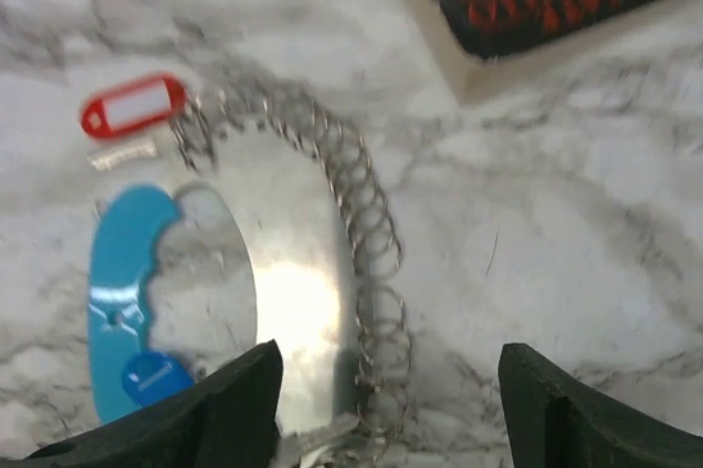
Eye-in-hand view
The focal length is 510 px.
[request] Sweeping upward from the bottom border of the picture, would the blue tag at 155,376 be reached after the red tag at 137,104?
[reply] no
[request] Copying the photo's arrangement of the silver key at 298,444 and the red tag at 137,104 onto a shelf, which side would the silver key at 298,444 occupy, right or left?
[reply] right
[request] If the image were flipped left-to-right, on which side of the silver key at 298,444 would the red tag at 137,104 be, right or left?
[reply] right
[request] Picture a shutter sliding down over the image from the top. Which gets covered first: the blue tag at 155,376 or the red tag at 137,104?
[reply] the red tag
